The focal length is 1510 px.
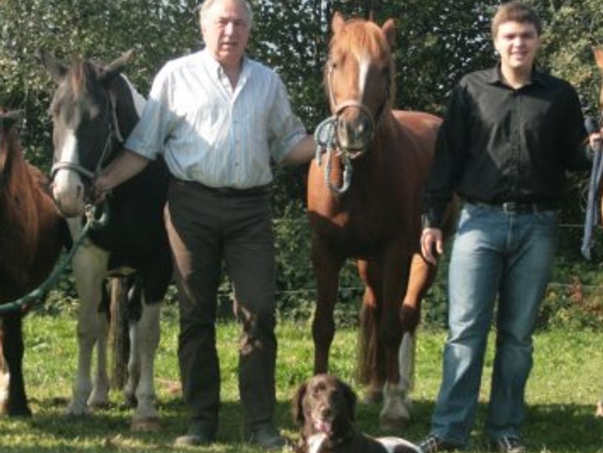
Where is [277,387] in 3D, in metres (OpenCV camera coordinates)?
(-0.18, 1.24, 11.77)

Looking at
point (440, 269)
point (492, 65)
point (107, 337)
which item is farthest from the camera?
point (492, 65)

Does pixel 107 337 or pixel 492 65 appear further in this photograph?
pixel 492 65

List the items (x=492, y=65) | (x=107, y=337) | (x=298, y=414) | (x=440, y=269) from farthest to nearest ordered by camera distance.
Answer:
(x=492, y=65) → (x=440, y=269) → (x=107, y=337) → (x=298, y=414)

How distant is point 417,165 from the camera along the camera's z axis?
9507 mm

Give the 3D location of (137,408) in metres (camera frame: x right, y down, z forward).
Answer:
(-1.00, 1.10, 9.27)

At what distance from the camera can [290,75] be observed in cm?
2467

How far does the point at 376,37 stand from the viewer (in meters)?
8.28

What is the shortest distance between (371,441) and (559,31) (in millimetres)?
16646

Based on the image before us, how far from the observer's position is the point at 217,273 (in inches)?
332

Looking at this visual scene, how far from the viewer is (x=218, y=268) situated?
8381mm

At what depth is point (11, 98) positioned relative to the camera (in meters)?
24.1

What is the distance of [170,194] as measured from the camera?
27.4ft

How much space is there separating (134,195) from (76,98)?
1.06 meters

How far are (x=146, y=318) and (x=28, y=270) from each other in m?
0.79

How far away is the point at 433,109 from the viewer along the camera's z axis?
969 inches

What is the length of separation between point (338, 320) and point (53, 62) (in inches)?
371

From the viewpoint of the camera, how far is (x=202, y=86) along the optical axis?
27.1 ft

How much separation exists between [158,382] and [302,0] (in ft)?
47.0

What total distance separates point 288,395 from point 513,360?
315 centimetres

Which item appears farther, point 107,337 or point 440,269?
point 440,269

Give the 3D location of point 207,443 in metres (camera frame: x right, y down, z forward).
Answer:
(-0.52, 1.19, 8.37)

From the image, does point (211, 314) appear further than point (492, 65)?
No
